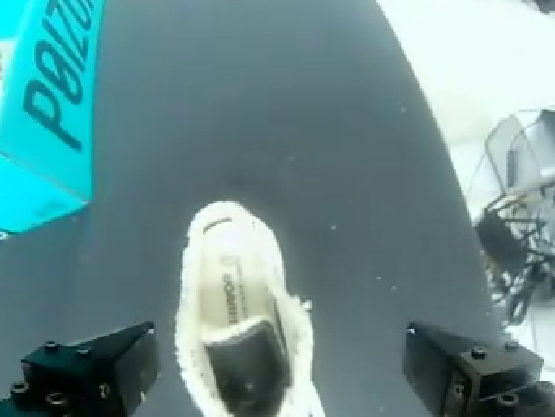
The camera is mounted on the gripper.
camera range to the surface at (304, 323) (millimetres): 205
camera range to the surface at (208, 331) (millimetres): 224
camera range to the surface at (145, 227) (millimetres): 325
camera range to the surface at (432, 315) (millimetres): 281
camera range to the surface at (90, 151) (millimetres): 349
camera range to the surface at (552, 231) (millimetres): 805
